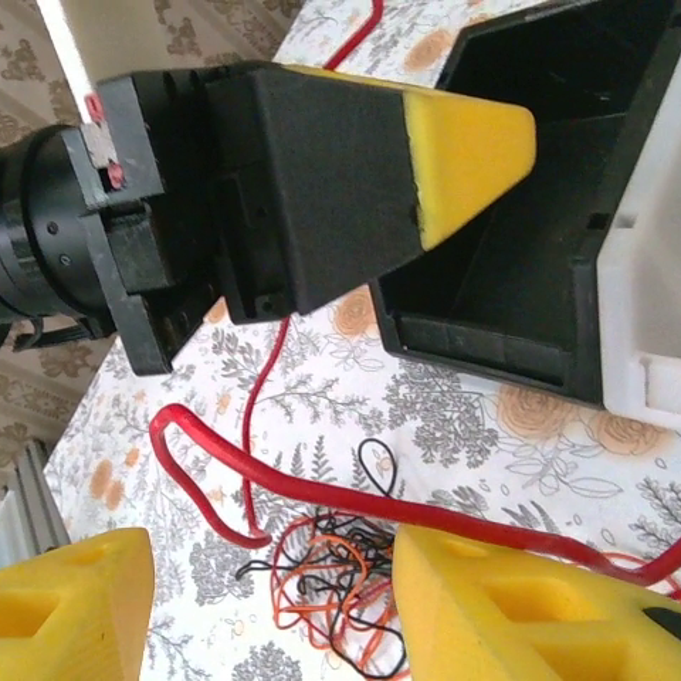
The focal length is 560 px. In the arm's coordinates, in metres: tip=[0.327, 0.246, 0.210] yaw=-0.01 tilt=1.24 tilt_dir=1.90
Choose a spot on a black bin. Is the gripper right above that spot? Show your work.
Black bin: at (518, 241)
Going straight down, the gripper lands at: (637, 662)
Gap right in the image ≈ 0.021 m, ignoring height (the point only appears left of the landing spot because of the viewpoint)
Gap up in the image ≈ 0.204 m
Image right, in the arm's axes = (cos(yaw), sin(yaw)) = (cos(-0.01), sin(-0.01)) = (1.000, -0.010)
Image up, in the arm's axes = (-sin(yaw), cos(yaw)) = (0.010, 1.000)
Move = gap right × image right + gap up × image up = 0.021 × (1.000, -0.010) + 0.204 × (0.010, 1.000) = (0.023, 0.204) m
Goal = tip + move = (0.327, 0.246) + (0.023, 0.204) = (0.350, 0.450) m
Length of the move = √(0.023² + 0.204²) = 0.205 m
Lined up (within 0.02 m)? 0.205 ≥ 0.02, so no
